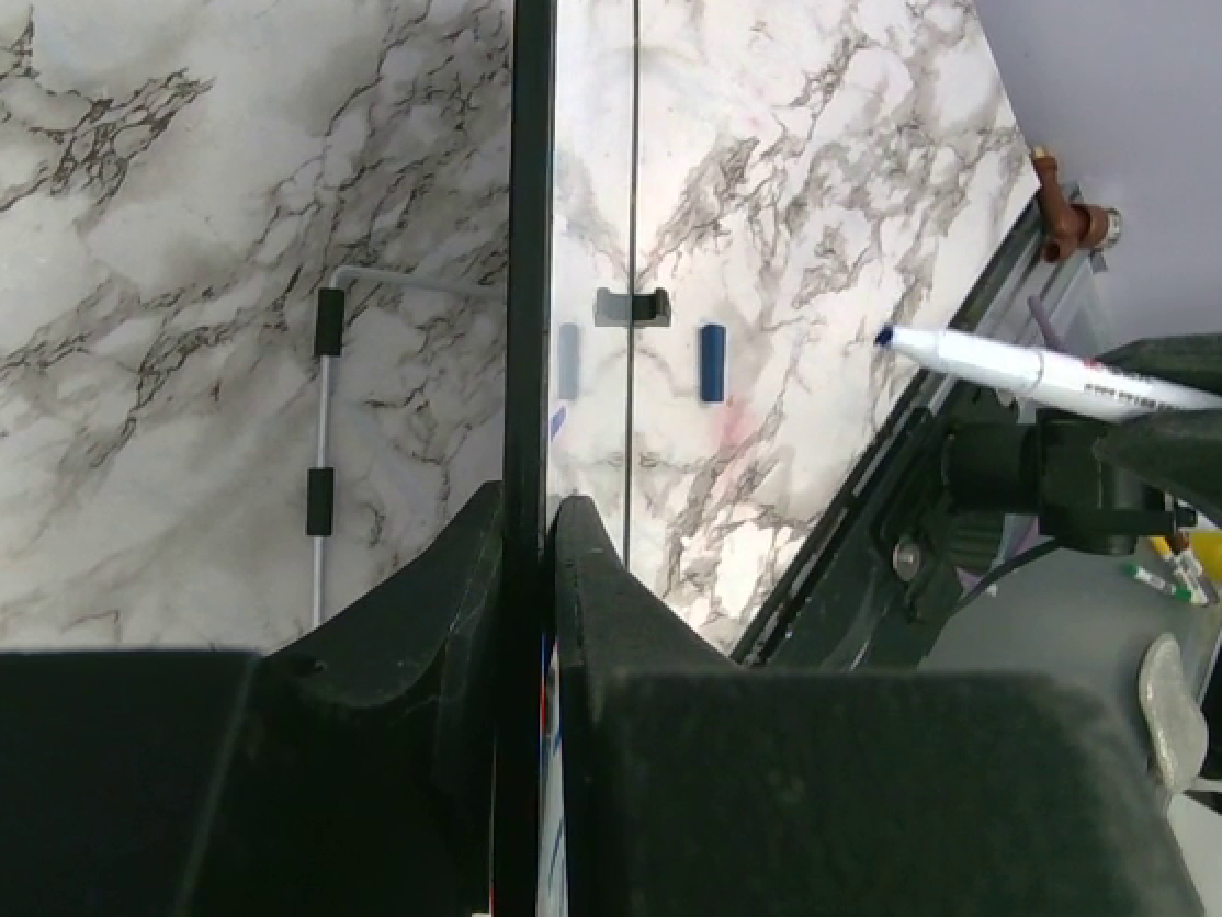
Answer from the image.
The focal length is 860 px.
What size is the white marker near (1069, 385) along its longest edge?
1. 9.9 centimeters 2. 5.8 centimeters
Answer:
2
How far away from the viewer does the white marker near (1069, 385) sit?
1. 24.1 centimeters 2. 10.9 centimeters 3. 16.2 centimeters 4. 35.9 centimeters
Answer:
3
